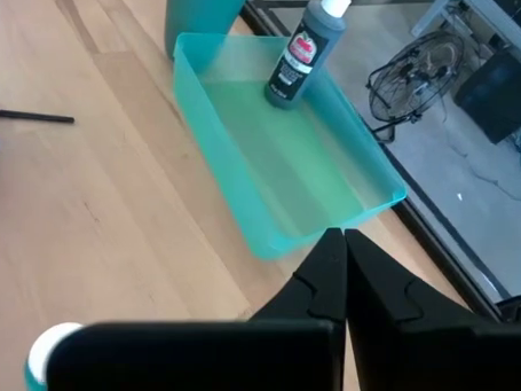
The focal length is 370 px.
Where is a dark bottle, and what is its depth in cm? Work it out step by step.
Position in the image: (316, 36)
Opposite edges: (291, 37), (326, 55)
Size in the image = √((326 − 291)² + (55 − 37)²) = 39 px
True size ≈ 4.7 cm
Depth = focal length × true size ÷ size in the image = 370 × 4.7 ÷ 39 = 44.6 cm
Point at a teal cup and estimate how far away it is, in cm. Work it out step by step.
Position in the image: (204, 6)
Opposite edges: (166, 18), (236, 18)
Size in the image = 236 − 166 = 70 px
True size ≈ 7.6 cm
Depth = focal length × true size ÷ size in the image = 370 × 7.6 ÷ 70 = 40.2 cm
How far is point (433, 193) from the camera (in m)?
1.98
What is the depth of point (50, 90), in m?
0.36
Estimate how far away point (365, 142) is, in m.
0.48
